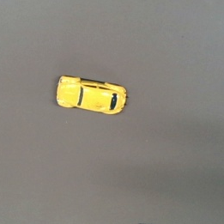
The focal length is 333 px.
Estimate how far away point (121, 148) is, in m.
0.543
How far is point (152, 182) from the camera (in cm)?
55.2
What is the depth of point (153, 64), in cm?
50.8
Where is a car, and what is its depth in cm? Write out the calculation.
Position in the image: (90, 96)
Opposite edges: (57, 90), (126, 101)
Apparent size = sqrt((126 - 57)**2 + (101 - 90)**2) = 70 px
Real size ~ 10.8 cm
Depth = focal length * real size / apparent size = 333 * 10.8 / 70 = 51.4 cm
